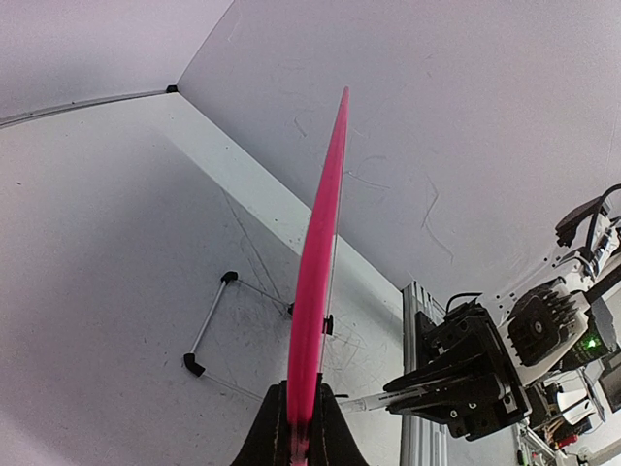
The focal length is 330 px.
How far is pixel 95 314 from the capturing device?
27.0cm

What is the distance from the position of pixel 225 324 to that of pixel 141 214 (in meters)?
0.18

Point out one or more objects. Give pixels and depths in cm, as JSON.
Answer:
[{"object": "white rectangular whiteboard", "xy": [246, 336], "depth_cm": 38.2}]

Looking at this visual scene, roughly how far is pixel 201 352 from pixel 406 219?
20.93 inches

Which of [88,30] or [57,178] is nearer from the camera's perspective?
[57,178]

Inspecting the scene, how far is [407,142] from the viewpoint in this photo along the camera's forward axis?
65.2 cm

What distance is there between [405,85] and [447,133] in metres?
0.13

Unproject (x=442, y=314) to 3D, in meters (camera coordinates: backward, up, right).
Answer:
(-0.770, -0.221, 0.358)

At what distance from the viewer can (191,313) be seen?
13.89 inches

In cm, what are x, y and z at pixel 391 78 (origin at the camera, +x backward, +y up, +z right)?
(-61.2, 30.3, 18.2)

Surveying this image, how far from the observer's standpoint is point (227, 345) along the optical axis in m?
0.35

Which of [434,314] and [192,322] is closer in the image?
[192,322]

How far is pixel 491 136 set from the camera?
1.956ft

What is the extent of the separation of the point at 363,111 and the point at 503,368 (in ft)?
1.87

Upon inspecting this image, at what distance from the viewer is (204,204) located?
501mm

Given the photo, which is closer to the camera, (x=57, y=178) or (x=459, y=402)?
(x=459, y=402)

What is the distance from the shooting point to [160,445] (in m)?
0.23

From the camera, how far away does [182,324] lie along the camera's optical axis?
33.5cm
